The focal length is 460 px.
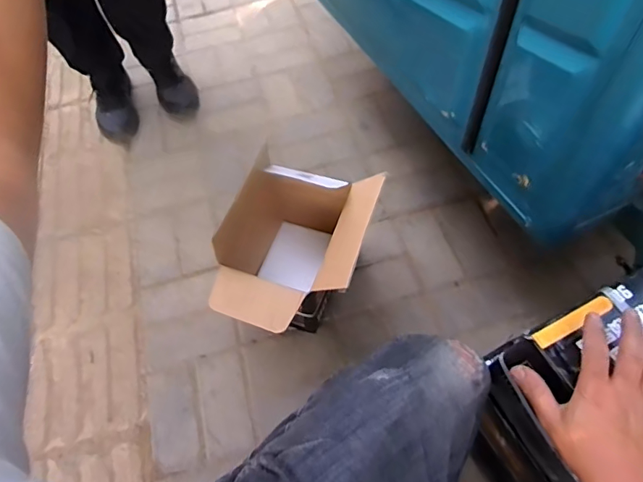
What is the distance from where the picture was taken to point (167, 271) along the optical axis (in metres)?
1.021

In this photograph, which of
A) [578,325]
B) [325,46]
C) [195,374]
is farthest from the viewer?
[325,46]

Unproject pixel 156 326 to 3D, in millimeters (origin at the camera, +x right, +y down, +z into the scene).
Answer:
(-350, 180, 952)

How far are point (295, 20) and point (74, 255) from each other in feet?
3.216

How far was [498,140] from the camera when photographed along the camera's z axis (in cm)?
65.7

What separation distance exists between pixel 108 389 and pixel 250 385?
28.8cm

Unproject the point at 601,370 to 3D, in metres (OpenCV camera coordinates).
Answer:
(0.255, 0.119, 0.438)

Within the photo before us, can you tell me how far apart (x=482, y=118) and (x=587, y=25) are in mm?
209

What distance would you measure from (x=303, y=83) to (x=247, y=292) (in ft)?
2.573

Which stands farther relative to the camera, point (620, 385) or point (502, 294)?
point (502, 294)

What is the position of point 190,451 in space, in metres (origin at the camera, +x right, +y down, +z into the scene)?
(-0.241, 0.384, 0.823)

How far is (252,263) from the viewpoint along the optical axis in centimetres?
92.5

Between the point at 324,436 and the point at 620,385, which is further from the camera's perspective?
the point at 324,436

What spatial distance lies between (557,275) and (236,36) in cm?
115.4

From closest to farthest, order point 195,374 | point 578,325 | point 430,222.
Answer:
point 578,325
point 195,374
point 430,222

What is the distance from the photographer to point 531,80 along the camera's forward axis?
1.836 ft

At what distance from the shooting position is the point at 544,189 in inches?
24.63

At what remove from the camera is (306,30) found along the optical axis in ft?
4.680

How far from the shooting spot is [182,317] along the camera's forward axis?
0.960m

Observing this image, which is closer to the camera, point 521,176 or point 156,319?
point 521,176

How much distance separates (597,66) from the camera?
47.6cm

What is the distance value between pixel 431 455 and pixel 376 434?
7.8 centimetres

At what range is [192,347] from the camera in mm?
922
